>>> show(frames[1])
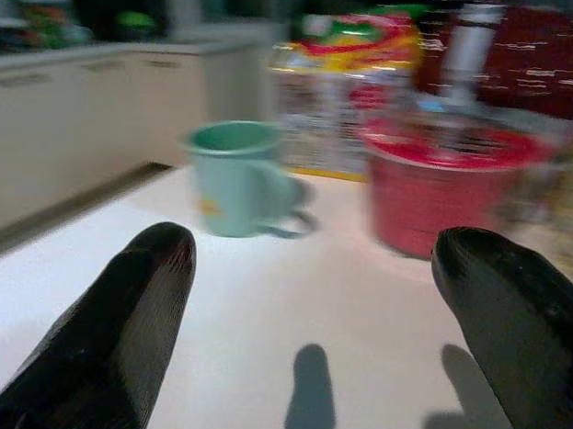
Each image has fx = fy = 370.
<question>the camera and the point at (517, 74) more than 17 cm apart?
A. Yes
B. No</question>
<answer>A</answer>
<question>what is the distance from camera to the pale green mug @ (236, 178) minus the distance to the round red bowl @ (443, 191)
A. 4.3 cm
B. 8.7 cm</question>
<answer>A</answer>
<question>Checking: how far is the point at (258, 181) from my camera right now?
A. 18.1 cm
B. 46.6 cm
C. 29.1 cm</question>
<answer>C</answer>
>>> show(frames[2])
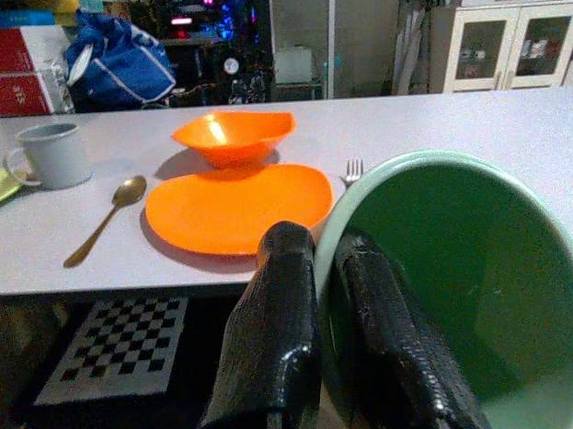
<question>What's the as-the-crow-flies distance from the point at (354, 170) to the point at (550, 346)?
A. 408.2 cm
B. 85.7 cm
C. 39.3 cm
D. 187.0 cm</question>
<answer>C</answer>
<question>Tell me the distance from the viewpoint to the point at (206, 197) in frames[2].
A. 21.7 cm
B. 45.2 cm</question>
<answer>B</answer>
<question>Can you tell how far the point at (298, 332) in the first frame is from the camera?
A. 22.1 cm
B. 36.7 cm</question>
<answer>A</answer>
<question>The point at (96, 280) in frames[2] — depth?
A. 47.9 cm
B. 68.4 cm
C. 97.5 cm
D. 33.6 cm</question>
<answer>D</answer>
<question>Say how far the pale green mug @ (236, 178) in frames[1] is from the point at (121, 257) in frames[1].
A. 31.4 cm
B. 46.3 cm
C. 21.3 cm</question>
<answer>C</answer>
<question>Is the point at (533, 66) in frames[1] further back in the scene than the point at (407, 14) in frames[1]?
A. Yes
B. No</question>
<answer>B</answer>
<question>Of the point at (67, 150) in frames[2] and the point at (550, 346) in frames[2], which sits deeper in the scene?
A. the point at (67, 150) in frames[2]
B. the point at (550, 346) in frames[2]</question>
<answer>A</answer>
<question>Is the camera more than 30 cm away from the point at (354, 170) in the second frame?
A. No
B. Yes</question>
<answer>B</answer>
